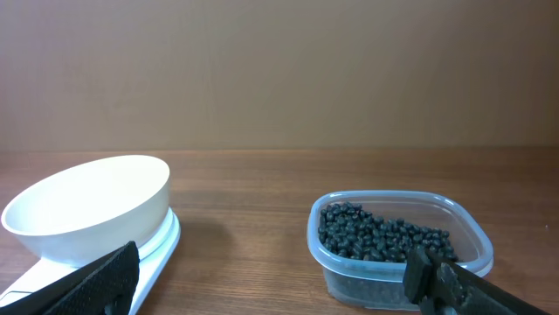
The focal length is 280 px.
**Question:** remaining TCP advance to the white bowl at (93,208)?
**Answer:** 0.246 m

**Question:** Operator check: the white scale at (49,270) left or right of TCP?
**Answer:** left

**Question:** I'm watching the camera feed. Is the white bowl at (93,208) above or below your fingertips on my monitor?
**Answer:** above

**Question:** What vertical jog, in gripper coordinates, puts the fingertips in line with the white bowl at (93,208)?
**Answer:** 0.152 m down

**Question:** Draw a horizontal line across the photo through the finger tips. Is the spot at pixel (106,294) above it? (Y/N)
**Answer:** N

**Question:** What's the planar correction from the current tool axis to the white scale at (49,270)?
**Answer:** 0.260 m left, 0.179 m down

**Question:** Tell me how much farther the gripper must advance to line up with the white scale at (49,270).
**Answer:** 0.163 m

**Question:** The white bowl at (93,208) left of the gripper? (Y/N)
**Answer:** Y

